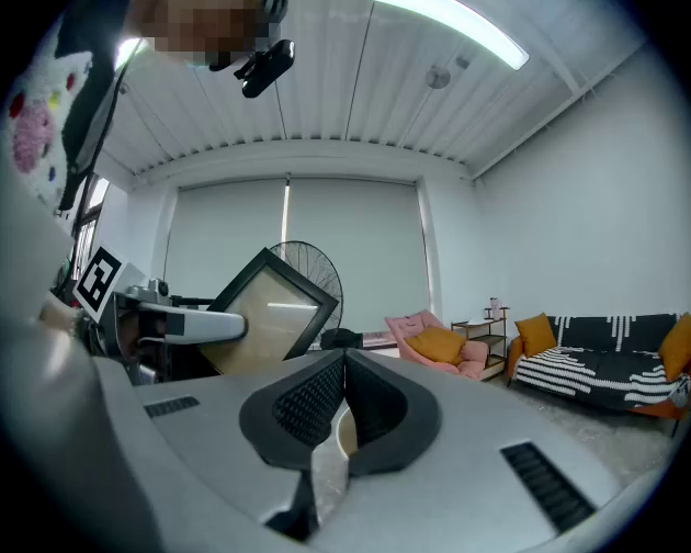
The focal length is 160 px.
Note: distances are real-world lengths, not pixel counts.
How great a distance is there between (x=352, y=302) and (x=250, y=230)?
146.4 centimetres

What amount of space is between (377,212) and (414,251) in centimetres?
67.5

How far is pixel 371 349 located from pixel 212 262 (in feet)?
7.125

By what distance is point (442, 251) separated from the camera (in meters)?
1.794

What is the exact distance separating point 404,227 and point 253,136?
222.4cm

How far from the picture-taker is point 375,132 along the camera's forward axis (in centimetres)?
158.4

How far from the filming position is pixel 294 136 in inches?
63.26

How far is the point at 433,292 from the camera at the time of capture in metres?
1.856

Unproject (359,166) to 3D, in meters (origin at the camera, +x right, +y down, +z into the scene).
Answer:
(0.173, -1.403, 1.862)

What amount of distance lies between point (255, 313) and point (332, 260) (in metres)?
1.691

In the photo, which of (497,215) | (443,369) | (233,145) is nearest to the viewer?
(443,369)

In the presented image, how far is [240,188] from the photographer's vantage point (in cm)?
180.9

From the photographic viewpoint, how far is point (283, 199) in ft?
6.112

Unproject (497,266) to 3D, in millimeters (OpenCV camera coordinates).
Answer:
(2100, -127, 1809)

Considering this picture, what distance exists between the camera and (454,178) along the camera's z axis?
6.525 ft

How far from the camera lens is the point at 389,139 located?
5.528ft

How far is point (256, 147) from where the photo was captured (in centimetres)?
157.6

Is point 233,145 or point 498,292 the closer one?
point 233,145

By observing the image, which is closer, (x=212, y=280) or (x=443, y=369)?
(x=443, y=369)

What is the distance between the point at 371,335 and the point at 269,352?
1.885 m

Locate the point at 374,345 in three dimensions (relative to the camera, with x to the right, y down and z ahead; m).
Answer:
(0.346, 0.823, 1.893)

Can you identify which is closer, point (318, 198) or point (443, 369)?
point (443, 369)

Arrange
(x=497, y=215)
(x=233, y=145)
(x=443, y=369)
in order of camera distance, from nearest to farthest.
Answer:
(x=443, y=369)
(x=233, y=145)
(x=497, y=215)
